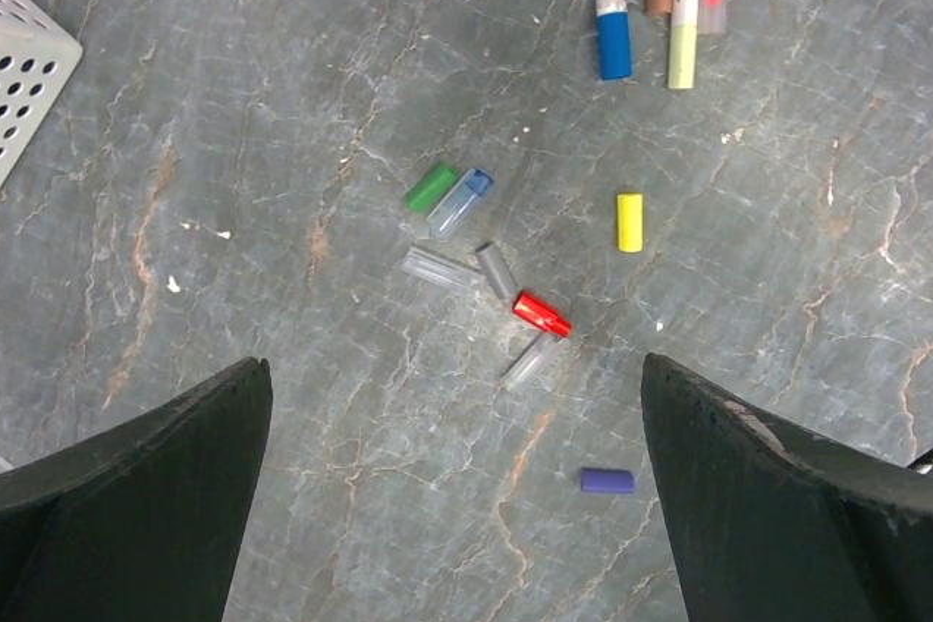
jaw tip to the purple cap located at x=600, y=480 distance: 26.0 cm
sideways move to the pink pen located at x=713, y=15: Right: 13.0 cm
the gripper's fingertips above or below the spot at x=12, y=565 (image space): Above
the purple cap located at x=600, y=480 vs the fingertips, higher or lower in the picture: Lower
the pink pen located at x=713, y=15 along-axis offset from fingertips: 22.6 cm
